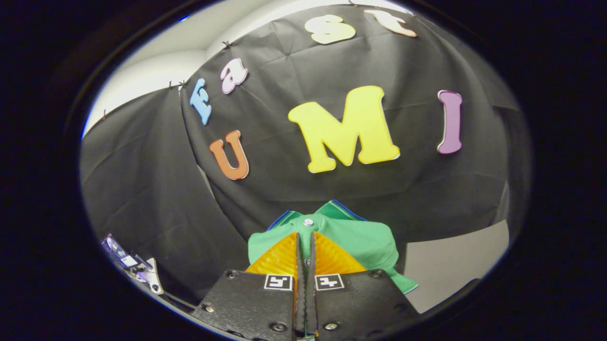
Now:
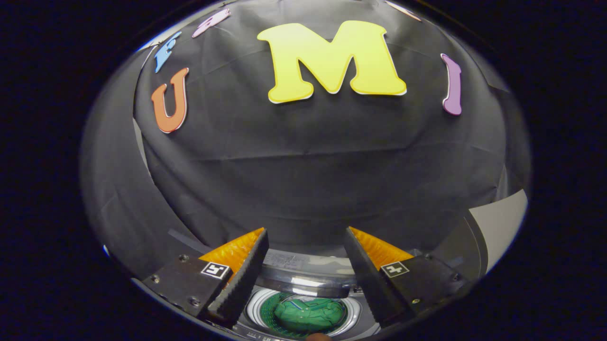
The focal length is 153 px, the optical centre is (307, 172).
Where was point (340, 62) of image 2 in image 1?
[350, 142]
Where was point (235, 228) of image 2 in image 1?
hidden
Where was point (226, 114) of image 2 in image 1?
[281, 174]
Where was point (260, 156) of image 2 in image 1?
[308, 200]
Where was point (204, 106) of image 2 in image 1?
[261, 166]
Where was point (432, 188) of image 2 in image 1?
[431, 213]
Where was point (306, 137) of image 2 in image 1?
[335, 190]
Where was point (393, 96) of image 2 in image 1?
[390, 158]
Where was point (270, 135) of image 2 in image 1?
[313, 189]
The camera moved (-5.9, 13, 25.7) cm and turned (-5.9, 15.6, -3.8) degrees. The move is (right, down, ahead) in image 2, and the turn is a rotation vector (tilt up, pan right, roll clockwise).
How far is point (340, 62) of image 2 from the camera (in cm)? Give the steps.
Match in image 1: (350, 142)
Lens distortion: too large to triangulate
Depth by eye ≈ 26.7 cm
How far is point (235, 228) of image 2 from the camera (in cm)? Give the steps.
Match in image 1: hidden, so can't triangulate
Depth by eye ≈ 69.8 cm
